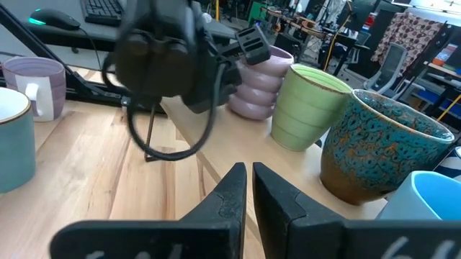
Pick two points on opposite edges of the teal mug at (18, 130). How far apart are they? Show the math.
Actual size ≈ 13.4 cm
Edge pixels: (18, 91), (18, 187)
Apparent size = 187 - 91 = 96 px
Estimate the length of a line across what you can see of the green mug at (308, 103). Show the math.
Actual size ≈ 12.2 cm
Edge pixels: (288, 148), (323, 72)
Apparent size = √((323 - 288)² + (148 - 72)²) = 84 px
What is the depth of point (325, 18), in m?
3.811
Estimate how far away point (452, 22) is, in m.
3.485
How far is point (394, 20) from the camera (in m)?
3.936
